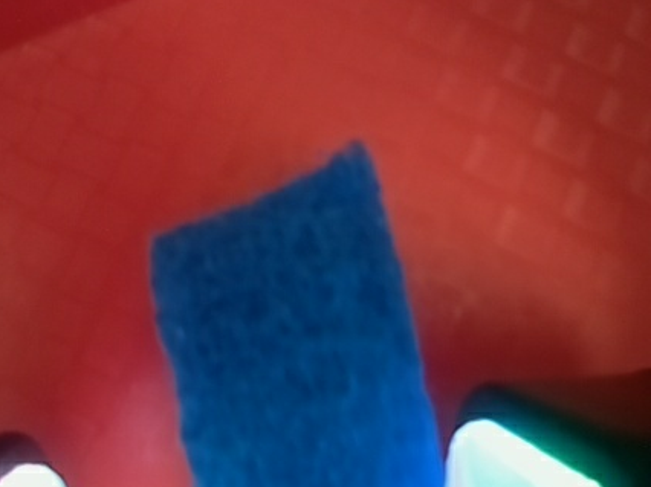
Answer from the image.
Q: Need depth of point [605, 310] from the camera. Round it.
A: 3 in
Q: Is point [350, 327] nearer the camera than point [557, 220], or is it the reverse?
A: Point [350, 327]
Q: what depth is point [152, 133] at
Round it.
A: 3 in
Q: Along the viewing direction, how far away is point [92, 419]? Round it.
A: 3 in
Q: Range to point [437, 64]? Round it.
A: 3 in
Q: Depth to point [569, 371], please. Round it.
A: 3 in
